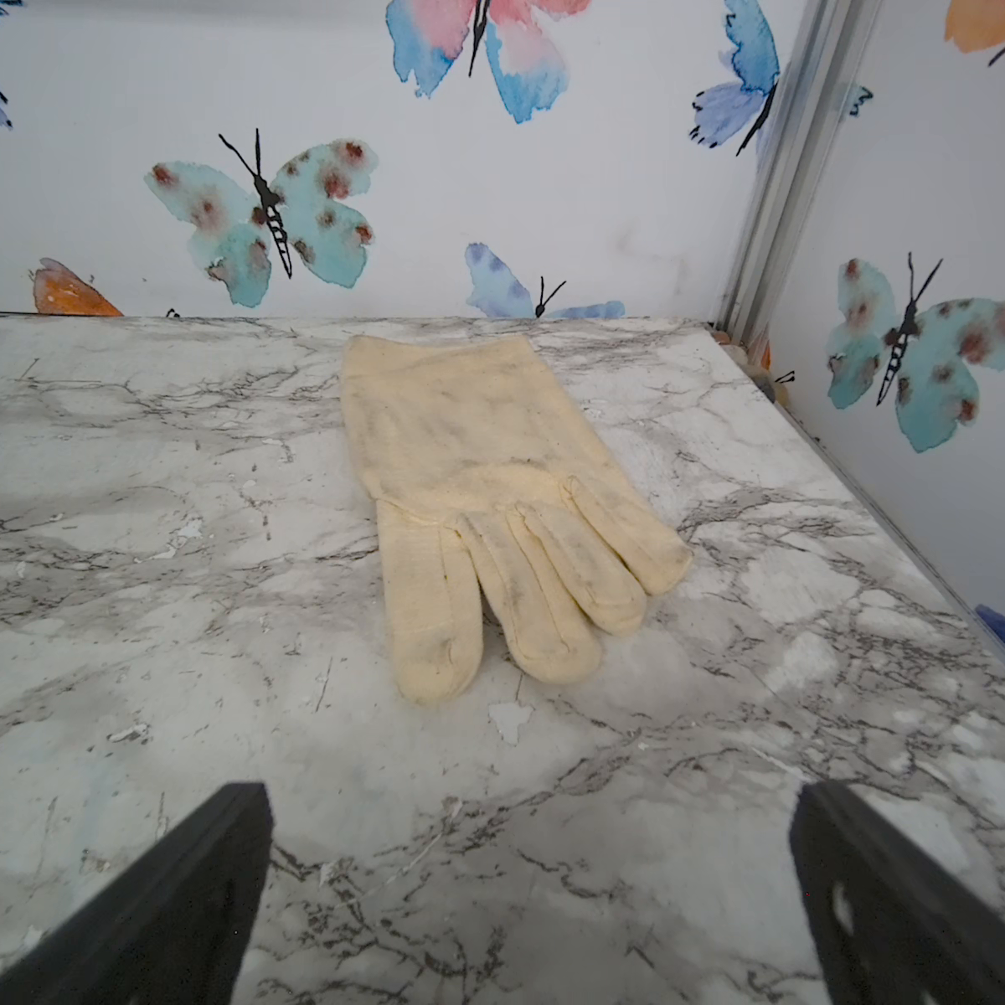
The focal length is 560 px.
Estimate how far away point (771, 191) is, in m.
0.430
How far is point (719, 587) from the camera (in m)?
0.251
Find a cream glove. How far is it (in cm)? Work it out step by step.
Location: (493, 504)
Endpoints: (377, 526), (626, 477)
Size in pixels = sqrt((626 - 377)**2 + (526 - 477)**2) = 254 px
Real size ~ 12.4 cm
Distance = focal length * real size / size in pixels = 560 * 12.4 / 254 = 27.3 cm
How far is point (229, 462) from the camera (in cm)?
28.7
